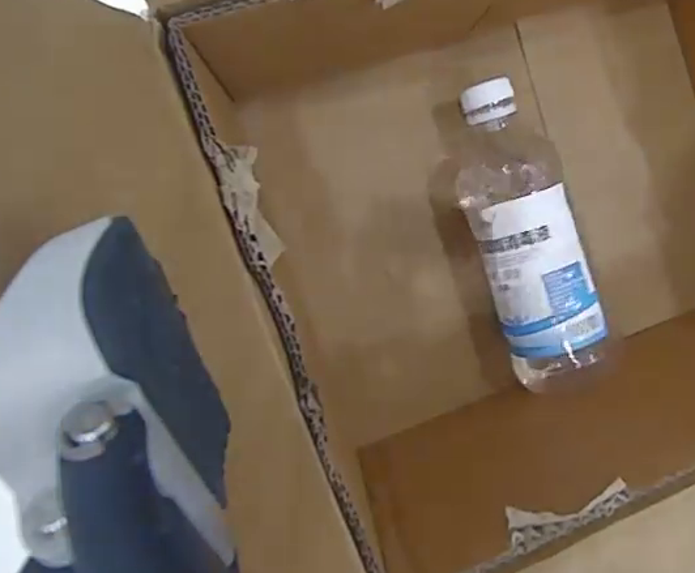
Which of the surface at 440,467 and the surface at 345,283 is the camera farther from?
surface at 345,283
What's the z-distance of the box floor at 386,257 from the camera? (in cm) Number only.
38.7
What distance is the surface at 366,159 from the camera at? (in cm) Number only.
37.8
Farther one, the surface at 374,199 or the surface at 421,544?
surface at 374,199
How far would I have to move to get from the surface at 366,159 to the box floor at 386,257 in a straight line? (in cm) Number only.
6.1
